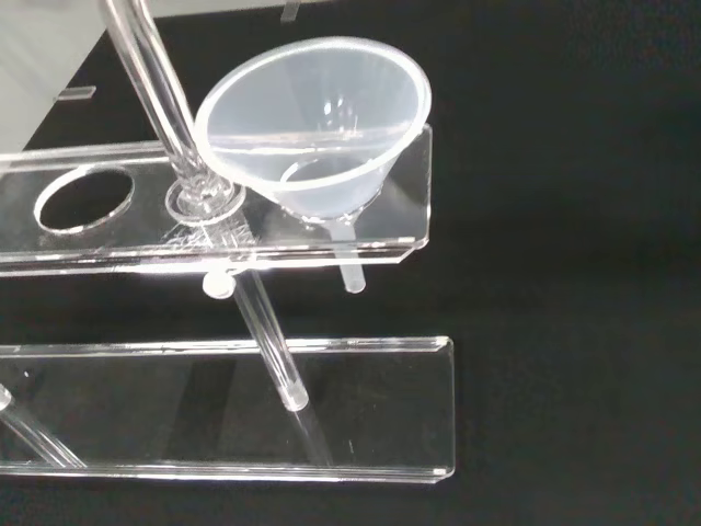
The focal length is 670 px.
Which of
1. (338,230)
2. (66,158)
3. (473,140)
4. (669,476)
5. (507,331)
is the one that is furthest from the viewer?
(473,140)

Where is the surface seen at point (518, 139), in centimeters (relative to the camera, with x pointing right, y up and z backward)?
(14.1, 10.7, -57.4)

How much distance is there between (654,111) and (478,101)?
0.490 ft

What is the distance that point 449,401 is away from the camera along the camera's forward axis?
16.20 inches

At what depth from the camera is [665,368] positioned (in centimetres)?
40.8

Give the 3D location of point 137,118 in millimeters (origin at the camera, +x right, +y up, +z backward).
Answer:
(-220, 148, -686)

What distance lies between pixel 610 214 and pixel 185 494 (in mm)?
353

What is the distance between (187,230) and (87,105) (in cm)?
51.5

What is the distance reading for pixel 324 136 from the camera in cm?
28.5

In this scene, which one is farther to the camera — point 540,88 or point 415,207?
point 540,88

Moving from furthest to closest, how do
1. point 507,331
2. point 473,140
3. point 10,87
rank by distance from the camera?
point 10,87
point 473,140
point 507,331

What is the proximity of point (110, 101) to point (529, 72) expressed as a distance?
433 millimetres

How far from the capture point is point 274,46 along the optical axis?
744 millimetres

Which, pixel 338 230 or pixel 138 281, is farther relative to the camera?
pixel 138 281

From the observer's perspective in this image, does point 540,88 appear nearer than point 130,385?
No

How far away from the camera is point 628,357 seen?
1.368ft

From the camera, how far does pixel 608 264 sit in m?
0.468

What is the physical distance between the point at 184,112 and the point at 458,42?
0.491 m

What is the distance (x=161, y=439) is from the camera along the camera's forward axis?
0.425 meters

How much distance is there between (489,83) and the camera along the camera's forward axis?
2.088 ft

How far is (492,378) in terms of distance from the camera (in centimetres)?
42.1

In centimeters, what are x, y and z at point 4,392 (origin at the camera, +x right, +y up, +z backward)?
(-23.9, -8.8, -46.2)

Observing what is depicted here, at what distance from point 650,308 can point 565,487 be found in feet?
0.458
